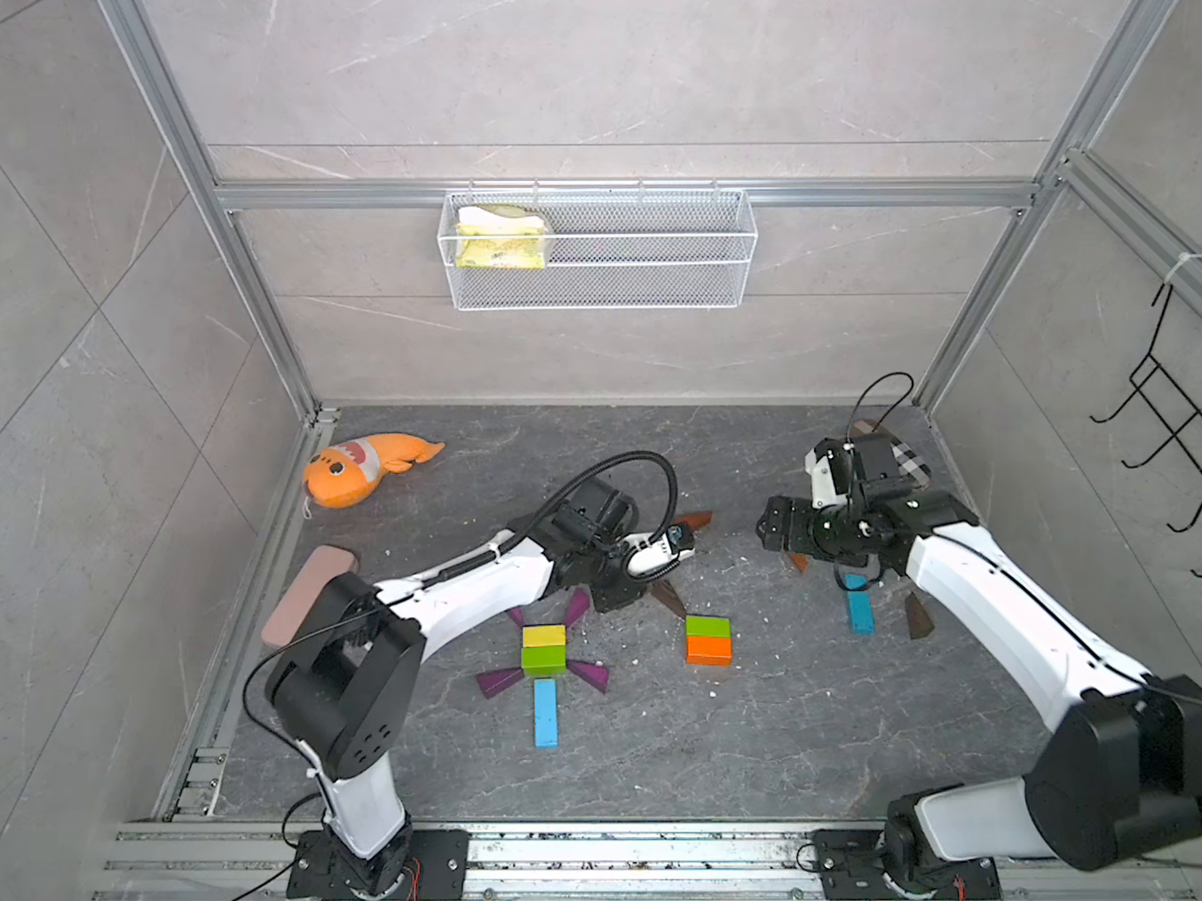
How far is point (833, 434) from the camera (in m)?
1.196
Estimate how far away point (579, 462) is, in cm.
114.4
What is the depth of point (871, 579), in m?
0.687
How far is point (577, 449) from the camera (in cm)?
116.5
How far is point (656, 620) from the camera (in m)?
0.953
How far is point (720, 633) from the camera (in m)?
0.911
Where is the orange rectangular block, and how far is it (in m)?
(705, 651), 0.897 m
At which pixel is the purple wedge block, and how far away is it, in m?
(507, 676), 0.873 m
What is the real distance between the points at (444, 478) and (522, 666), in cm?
38.4
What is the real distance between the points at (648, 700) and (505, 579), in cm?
40.3
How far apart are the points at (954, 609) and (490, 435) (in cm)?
82.0
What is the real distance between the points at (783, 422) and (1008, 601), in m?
0.728
